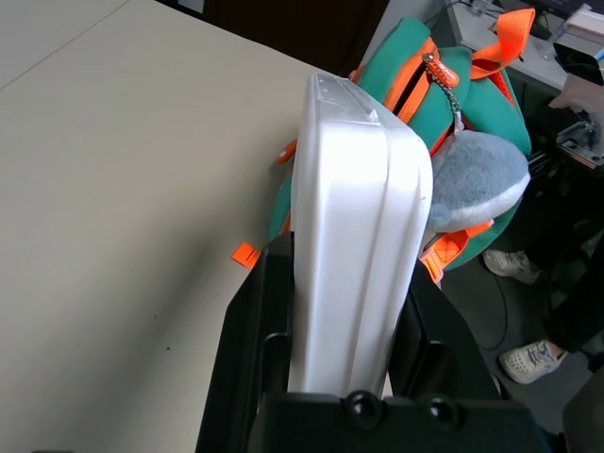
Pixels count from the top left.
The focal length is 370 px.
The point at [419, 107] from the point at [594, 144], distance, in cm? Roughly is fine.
Just about 17 centimeters.

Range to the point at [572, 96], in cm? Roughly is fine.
The camera is 33 centimeters from the point at [572, 96].

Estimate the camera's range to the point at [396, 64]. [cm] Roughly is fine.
The depth is 27 centimeters.

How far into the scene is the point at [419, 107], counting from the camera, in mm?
I'd say 270 millimeters.

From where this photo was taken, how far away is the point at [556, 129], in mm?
About 327 millimeters from the camera.

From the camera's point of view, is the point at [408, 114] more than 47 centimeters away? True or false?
False

